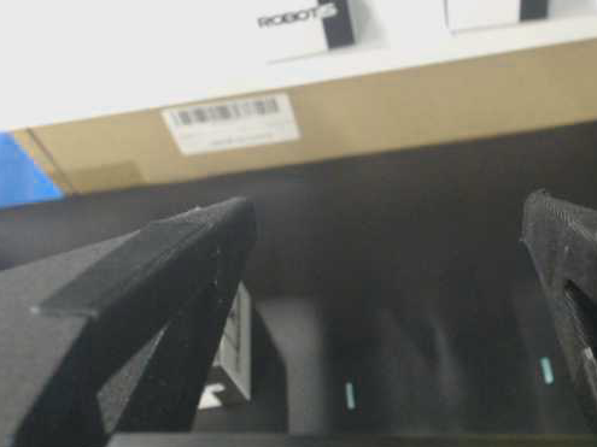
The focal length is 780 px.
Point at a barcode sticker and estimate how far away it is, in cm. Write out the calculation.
Location: (230, 124)
Edges: (170, 133), (294, 116)
Size in pixels = √((294 - 170)² + (133 - 116)²) = 125 px
True size ≈ 6.9 cm
Depth = focal length × true size / size in pixels = 780 × 6.9 / 125 = 43.1 cm
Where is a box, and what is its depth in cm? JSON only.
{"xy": [238, 350], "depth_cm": 37.9}
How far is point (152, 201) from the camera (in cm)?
46.3
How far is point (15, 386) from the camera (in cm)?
7.4
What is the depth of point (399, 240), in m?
0.431
